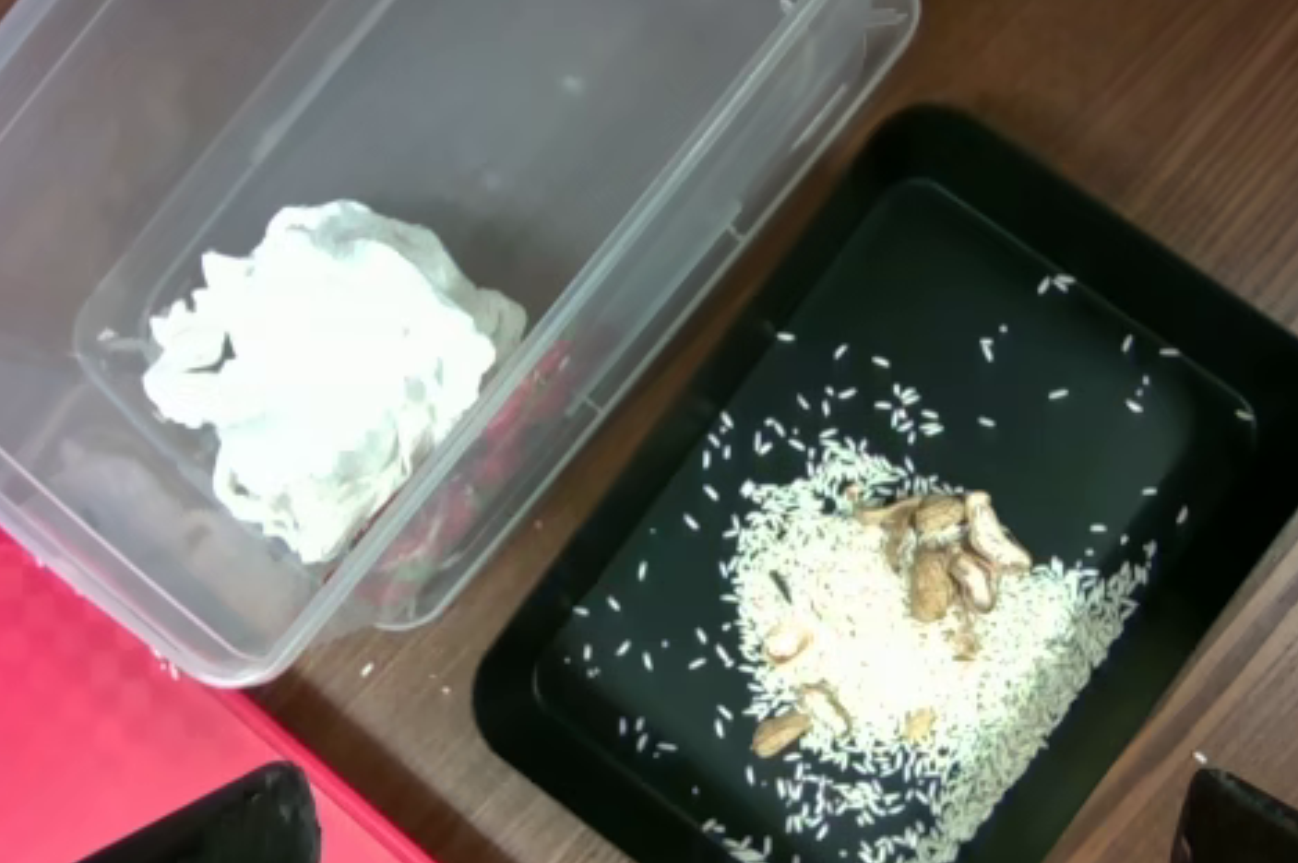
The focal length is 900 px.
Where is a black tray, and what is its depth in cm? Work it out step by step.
Position in the image: (953, 222)
Endpoints: (687, 394), (1136, 728)
Apparent size = sqrt((1136 - 687)**2 + (728 - 394)**2) = 560 px
True size ~ 19.5 cm
Distance from the camera = focal length * true size / apparent size = 900 * 19.5 / 560 = 31.3 cm
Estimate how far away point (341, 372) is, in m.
0.308
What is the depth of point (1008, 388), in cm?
33.2
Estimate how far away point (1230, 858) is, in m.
0.085
